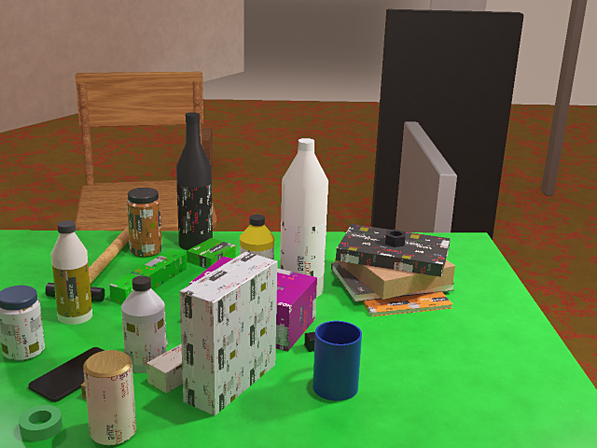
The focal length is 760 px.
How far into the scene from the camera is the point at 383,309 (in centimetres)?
144.3

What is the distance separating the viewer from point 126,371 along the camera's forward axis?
3.418 feet

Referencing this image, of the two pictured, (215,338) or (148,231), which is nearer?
(215,338)

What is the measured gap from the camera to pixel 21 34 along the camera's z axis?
15.594 feet

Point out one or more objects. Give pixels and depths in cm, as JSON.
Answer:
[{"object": "mug", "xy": [337, 360], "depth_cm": 115.9}, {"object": "phone", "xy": [62, 378], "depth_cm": 120.8}]

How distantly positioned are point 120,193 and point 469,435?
1752 millimetres

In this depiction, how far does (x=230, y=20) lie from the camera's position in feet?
21.055

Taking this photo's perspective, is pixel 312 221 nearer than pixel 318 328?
No

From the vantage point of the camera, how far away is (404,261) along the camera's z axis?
1.460m

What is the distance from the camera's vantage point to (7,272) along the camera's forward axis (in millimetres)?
1561

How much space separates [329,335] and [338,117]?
14.032ft

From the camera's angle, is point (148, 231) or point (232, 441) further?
point (148, 231)

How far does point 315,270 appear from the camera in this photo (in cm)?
147.2

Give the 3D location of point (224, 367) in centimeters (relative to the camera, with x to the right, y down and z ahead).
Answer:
(-11.1, 21.5, 113.4)

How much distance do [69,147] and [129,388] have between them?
3734 millimetres

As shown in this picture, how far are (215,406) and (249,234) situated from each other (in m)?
0.433

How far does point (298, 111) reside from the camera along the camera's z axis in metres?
5.500

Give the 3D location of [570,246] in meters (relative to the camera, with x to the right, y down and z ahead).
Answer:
(1.227, 0.103, 3.417)
